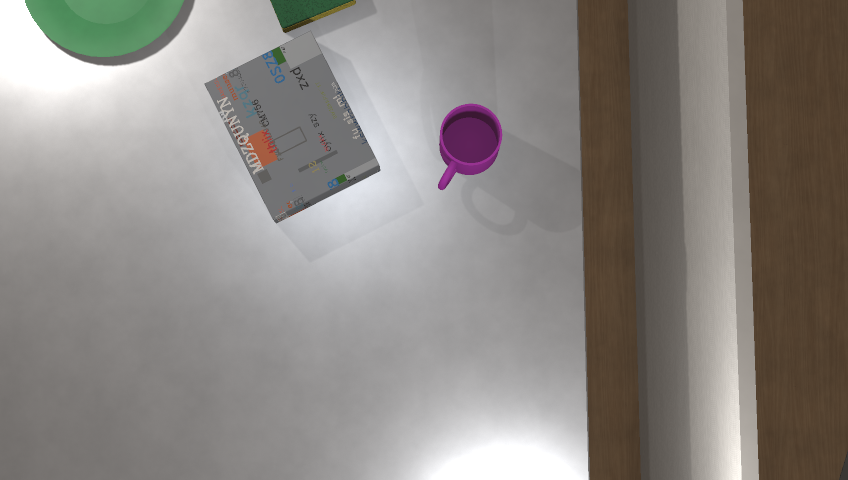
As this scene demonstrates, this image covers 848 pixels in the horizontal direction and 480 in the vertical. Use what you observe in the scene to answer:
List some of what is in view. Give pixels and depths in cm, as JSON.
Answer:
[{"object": "mug", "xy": [468, 141], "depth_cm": 238.0}]

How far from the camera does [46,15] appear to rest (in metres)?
2.385

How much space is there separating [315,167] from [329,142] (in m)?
0.037

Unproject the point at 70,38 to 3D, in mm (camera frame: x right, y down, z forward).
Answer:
(-471, -268, 2382)

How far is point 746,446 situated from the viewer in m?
2.079

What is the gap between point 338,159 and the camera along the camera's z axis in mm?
2320

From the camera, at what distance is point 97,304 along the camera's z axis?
236.3 cm

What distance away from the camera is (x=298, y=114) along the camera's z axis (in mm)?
2325

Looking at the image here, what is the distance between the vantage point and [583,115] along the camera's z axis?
3.100 metres

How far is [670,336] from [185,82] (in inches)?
31.99

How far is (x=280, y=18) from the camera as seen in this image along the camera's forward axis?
7.761 feet

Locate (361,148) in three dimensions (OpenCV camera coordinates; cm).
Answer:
(-8.1, -11.9, 232.1)

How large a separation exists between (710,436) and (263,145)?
688mm

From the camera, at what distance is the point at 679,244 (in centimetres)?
254.3

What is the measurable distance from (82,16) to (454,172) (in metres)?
0.542
